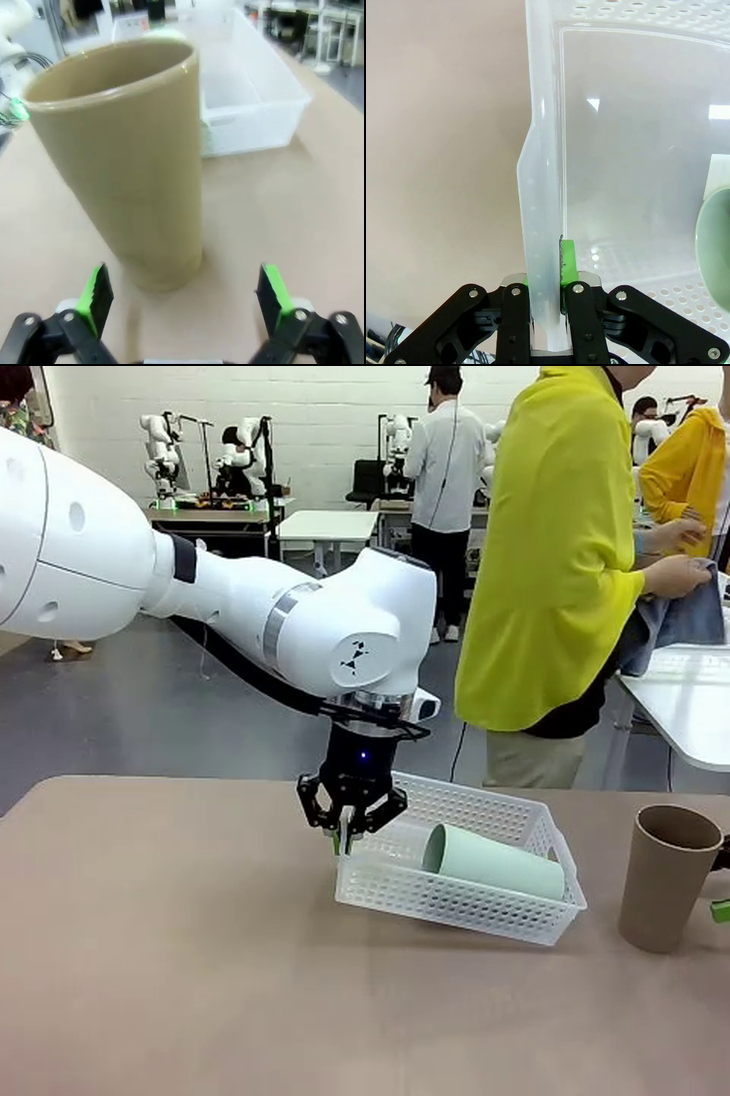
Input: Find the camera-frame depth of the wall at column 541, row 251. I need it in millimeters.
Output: 106 mm from the camera.
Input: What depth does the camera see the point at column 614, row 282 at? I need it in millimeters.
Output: I'd estimate 253 mm.
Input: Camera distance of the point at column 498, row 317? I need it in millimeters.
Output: The point at column 498, row 317 sits about 99 mm away.
